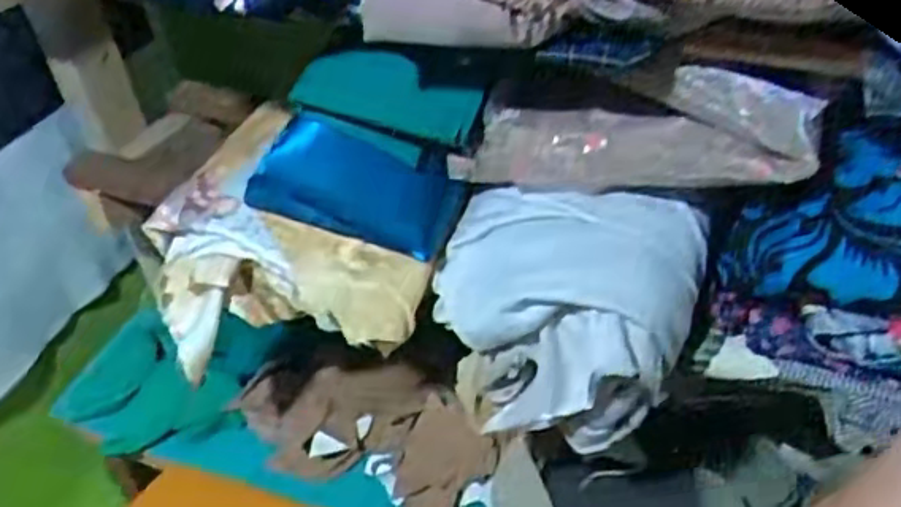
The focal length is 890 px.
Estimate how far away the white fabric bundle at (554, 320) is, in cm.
64.2
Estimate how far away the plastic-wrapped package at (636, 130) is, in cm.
58.5
